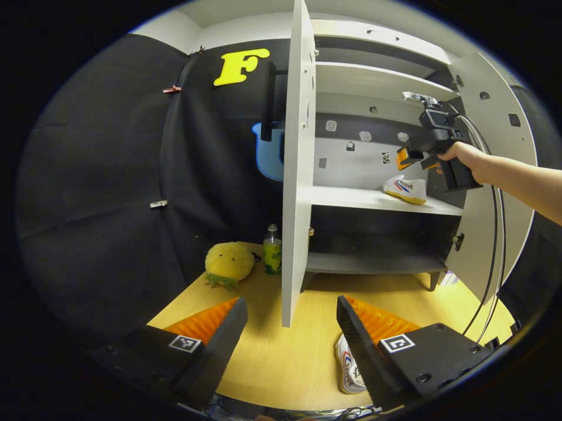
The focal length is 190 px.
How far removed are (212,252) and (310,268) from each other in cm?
29.4

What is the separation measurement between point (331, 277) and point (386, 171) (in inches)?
19.40

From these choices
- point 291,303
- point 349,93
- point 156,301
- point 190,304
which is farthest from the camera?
point 156,301

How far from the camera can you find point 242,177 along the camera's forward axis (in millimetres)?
830

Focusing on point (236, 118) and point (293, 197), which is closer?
point (293, 197)

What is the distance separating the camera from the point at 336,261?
1.581ft

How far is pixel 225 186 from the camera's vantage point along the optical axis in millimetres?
850

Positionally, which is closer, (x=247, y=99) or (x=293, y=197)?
(x=293, y=197)

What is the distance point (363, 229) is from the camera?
2.237 ft

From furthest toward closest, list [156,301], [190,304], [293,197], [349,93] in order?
1. [156,301]
2. [349,93]
3. [190,304]
4. [293,197]

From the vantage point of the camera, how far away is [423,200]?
0.40 m

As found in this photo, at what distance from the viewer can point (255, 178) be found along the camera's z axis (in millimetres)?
825

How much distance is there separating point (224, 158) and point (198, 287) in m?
0.63

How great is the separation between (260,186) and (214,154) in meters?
0.29

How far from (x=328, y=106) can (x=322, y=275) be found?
72.9 cm

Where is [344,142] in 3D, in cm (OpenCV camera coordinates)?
(24.0, -29.5, 64.4)

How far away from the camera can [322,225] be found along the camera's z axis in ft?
2.37

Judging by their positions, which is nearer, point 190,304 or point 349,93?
point 190,304

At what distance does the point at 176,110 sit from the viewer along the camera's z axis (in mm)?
738

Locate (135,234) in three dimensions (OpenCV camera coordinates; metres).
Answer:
(-0.641, 0.118, 0.631)

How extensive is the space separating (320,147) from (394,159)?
0.988ft

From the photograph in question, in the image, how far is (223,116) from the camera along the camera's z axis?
30.26 inches

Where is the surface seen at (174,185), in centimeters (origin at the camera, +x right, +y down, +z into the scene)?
(-53.7, -14.2, 82.9)
